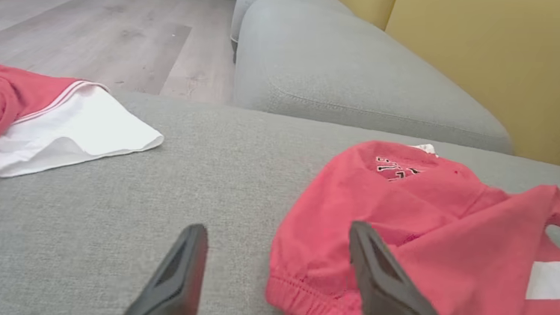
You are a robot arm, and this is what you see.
- farther from camera: the surface at <92, 43> than the surface at <515, 87>?
Options: Yes | No
- Yes
- farther from camera: the surface at <66, 19> than the surface at <348, 118>?
Options: No | Yes
- Yes
- farther from camera: the surface at <91, 233> than the surface at <188, 149>?
Options: Yes | No
- No
- Estimate how far from the lens the surface at <207, 37> is.
Options: 221.8 cm | 65.6 cm | 120.6 cm | 408.0 cm
- 221.8 cm
- What's the as-the-crow-flies distance from the surface at <207, 37> to the surface at <515, 87>?
Options: 96.5 cm | 317.9 cm | 175.1 cm | 53.2 cm
- 175.1 cm
- What's the straight distance from the surface at <188, 149> over to the surface at <66, 19>?
Options: 337.2 cm | 202.6 cm | 561.2 cm
- 202.6 cm
- Please determine how far apart the surface at <348, 118> and the surface at <91, 233> are.
Options: 102.7 cm | 53.7 cm
- 53.7 cm
